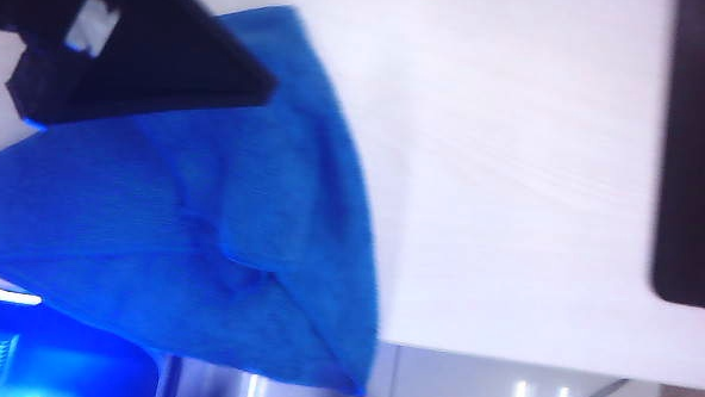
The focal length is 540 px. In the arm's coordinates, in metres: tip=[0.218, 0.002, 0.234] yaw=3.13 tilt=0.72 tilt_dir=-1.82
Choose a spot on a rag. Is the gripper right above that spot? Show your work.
Rag: at (205, 216)
Where the gripper would land: (242, 277)
Offset right in the image ≈ -0.020 m
Offset up in the image ≈ 0.031 m
Image right, in the arm's axes = (cos(yaw), sin(yaw)) = (cos(3.13), sin(3.13)) = (-1.000, 0.012)
Image up, in the arm's axes = (-sin(yaw), cos(yaw)) = (-0.012, -1.000)
Move = offset right × image right + offset up × image up = -0.020 × (-1.000, 0.012) + 0.031 × (-0.012, -1.000) = (0.020, -0.031) m
Goal = tip + move = (0.218, 0.002) + (0.020, -0.031) = (0.238, -0.029) m
Length of the move = √(0.020² + (-0.031)²) = 0.037 m
Lined up (within 0.02 m)? 0.037 ≥ 0.02, so no
